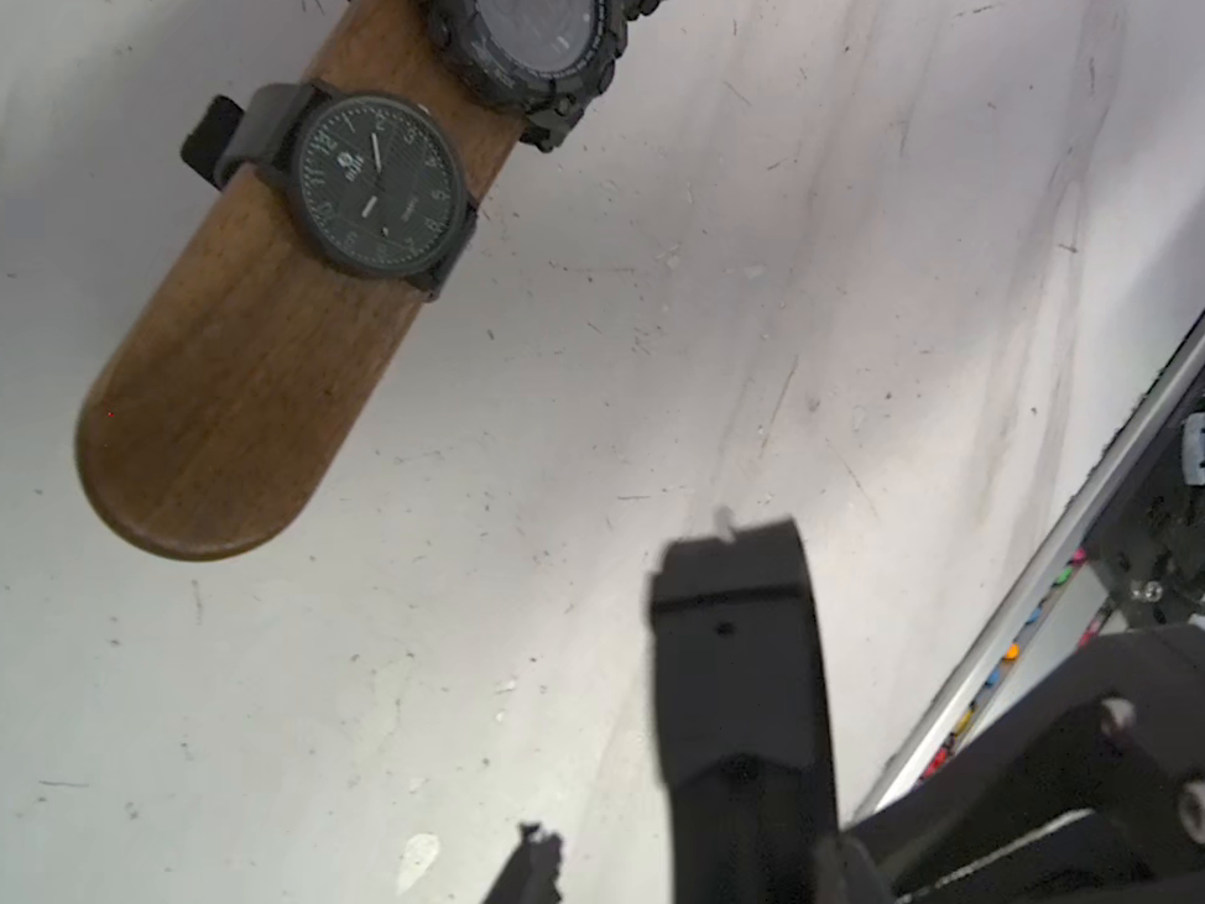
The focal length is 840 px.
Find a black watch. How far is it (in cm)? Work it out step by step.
Pixel: (359, 161)
Edges: (301, 233), (392, 95)
Apparent size = √((392 - 301)² + (233 - 95)²) = 165 px
True size ≈ 3.8 cm
Depth = focal length × true size / apparent size = 840 × 3.8 / 165 = 19.3 cm
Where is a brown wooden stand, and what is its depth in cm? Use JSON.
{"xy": [227, 398], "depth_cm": 18.6}
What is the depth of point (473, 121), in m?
0.22
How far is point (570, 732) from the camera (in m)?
0.30
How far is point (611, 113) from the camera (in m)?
0.32
